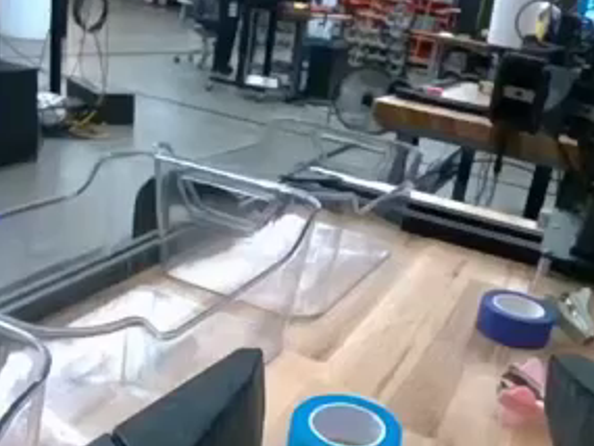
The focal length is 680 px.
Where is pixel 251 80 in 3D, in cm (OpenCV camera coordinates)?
(-32.8, -105.2, 516.4)

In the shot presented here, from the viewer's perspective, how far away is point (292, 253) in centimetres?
56.0

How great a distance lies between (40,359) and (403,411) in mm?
257

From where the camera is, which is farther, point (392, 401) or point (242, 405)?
point (392, 401)

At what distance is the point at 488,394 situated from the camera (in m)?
0.457

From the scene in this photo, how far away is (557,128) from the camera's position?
0.538 meters

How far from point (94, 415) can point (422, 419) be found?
198mm

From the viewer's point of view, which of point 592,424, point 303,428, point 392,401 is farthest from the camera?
point 392,401

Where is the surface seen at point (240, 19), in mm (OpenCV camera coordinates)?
(-395, -1466, 5076)

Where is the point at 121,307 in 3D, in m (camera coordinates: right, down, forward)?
(-0.129, 0.063, 0.508)

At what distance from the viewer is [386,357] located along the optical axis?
1.604 feet

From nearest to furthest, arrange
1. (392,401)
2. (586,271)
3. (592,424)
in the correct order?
1. (592,424)
2. (392,401)
3. (586,271)

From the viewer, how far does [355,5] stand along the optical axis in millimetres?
4622

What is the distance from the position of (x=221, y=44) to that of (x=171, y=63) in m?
0.586

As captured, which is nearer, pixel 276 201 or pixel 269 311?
pixel 269 311

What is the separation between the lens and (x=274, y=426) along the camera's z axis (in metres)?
0.394

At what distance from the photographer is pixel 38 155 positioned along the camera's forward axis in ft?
13.258

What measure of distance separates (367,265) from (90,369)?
1.070 feet

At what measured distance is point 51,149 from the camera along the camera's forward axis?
4.154m

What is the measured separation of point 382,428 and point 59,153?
406.3cm

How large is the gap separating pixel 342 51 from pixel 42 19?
6.769ft

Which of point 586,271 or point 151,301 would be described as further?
point 586,271

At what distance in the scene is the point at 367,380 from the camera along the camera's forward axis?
456 millimetres
